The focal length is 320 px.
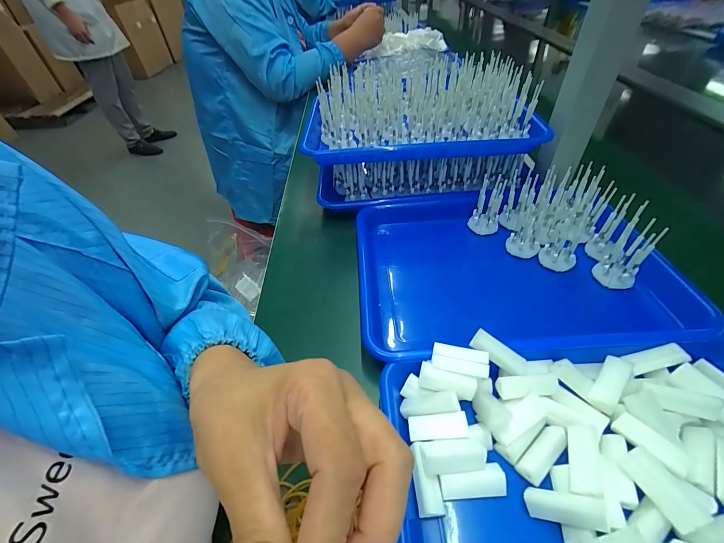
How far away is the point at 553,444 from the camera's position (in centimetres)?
24.8

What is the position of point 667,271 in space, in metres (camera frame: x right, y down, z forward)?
(0.308, 0.000, 0.326)

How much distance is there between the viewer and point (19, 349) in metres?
0.131

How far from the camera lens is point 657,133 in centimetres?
77.4

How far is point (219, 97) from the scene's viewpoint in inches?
41.03

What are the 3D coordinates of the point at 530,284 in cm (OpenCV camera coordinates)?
(20.9, 1.6, 40.1)

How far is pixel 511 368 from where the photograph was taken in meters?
0.271

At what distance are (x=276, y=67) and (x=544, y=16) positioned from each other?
7.178ft

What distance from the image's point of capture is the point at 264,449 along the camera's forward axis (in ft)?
0.451

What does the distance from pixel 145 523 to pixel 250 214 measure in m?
1.236

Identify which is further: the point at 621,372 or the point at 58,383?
the point at 621,372

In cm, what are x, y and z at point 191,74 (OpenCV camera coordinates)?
(-55.3, -63.9, 104.7)

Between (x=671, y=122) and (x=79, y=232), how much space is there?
108.5 cm

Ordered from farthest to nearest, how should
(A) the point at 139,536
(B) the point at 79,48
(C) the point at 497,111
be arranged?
(B) the point at 79,48
(C) the point at 497,111
(A) the point at 139,536

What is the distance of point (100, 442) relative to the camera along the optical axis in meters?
0.145

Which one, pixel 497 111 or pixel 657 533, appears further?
pixel 497 111

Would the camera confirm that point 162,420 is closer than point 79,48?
Yes

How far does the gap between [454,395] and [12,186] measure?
0.932ft

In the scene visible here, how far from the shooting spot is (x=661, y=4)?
3.716ft

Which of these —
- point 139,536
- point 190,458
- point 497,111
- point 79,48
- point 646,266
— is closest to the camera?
point 139,536

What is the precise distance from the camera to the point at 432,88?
544 millimetres

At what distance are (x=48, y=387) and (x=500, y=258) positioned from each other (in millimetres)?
427

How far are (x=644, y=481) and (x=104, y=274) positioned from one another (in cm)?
38.7
